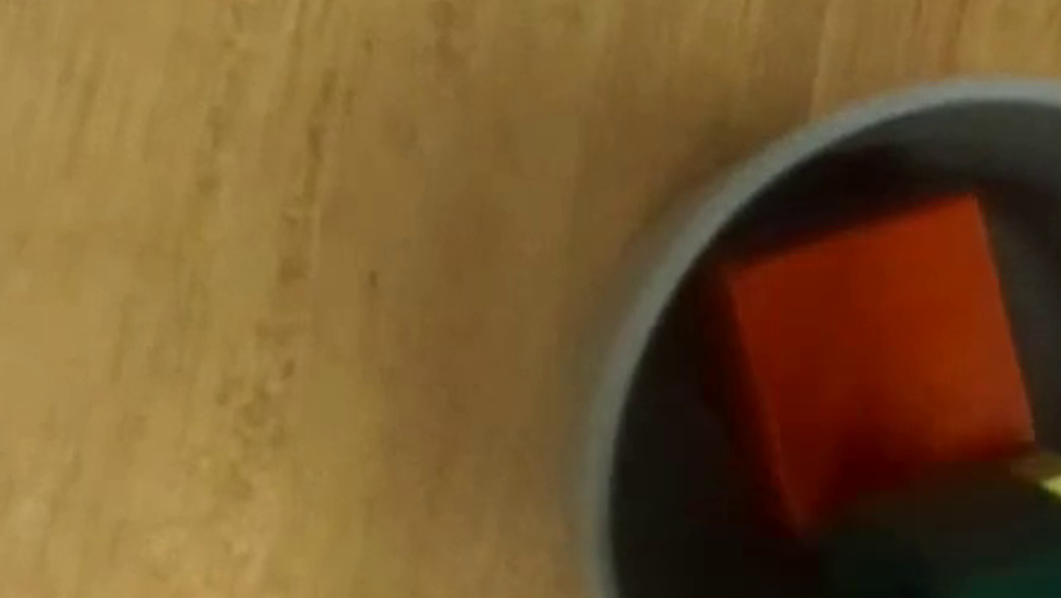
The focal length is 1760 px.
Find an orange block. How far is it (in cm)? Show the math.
Pixel: (865, 313)
Endpoints: (731, 409), (1008, 330)
Apparent span = √((1008 − 731)² + (409 − 330)²) = 288 px
Actual span ≈ 3.4 cm
Distance = focal length × actual span ÷ apparent span = 1760 × 3.4 ÷ 288 = 20.8 cm
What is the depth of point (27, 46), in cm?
21.0
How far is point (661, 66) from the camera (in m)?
0.228
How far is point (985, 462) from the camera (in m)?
0.209
